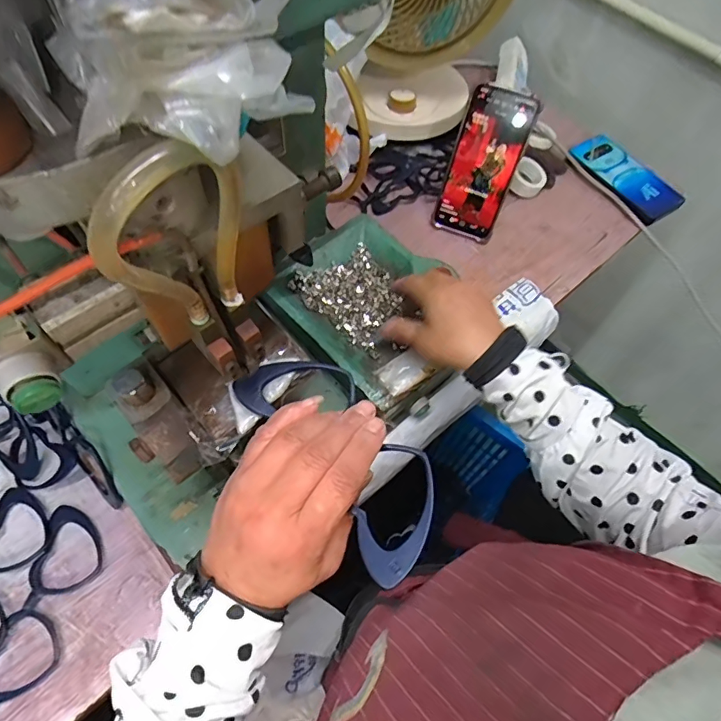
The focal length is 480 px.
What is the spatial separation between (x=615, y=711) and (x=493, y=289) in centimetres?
46.4

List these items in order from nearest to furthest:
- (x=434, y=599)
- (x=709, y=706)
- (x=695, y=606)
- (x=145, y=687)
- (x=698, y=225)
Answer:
(x=709, y=706) < (x=695, y=606) < (x=145, y=687) < (x=434, y=599) < (x=698, y=225)

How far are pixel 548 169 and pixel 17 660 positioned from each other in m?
0.800

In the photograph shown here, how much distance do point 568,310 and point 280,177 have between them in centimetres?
111.6

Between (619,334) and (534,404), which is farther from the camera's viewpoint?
(619,334)

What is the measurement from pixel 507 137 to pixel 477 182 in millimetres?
58

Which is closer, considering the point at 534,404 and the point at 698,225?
the point at 534,404

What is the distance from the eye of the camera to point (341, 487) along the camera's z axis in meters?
0.242

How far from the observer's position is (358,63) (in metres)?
0.586

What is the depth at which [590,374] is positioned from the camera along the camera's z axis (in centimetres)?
131.8

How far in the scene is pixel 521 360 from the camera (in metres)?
0.378

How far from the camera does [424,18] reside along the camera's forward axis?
572mm

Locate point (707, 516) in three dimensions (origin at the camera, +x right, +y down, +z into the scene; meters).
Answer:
(0.228, 0.102, 0.314)

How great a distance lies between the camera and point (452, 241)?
2.021 ft

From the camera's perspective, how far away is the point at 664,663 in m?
0.207

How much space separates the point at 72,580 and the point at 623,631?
41.3 cm

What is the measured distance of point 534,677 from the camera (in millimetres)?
227

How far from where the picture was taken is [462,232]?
61.6cm

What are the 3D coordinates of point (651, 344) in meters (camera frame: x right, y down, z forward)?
(0.671, -0.036, 1.104)

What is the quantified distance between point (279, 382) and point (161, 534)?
0.190 m

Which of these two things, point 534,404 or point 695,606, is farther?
point 534,404

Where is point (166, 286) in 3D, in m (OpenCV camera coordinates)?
(-0.082, -0.031, 0.201)

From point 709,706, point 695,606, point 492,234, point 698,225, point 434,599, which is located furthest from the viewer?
point 698,225
